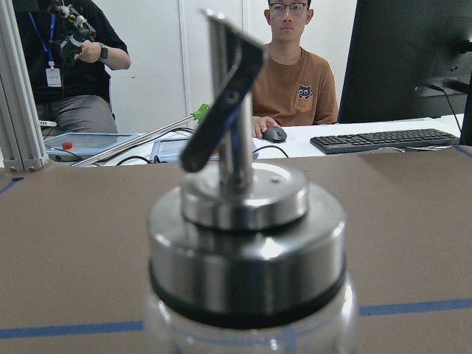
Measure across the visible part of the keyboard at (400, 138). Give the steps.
True span: about 45.1 cm
Endpoints: (314, 145), (454, 135)
Span in pixels = sqrt((454 - 314)^2 + (145 - 135)^2) = 140 px
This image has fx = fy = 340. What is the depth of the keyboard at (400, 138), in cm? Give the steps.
Depth = focal length * true span / span in pixels = 340 * 45.1 / 140 = 109.5 cm
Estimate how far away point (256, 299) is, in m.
0.085
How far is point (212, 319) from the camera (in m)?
0.089
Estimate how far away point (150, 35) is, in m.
2.302
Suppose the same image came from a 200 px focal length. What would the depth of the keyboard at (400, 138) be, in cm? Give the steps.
Depth = focal length * true span / span in pixels = 200 * 45.1 / 140 = 64.4 cm
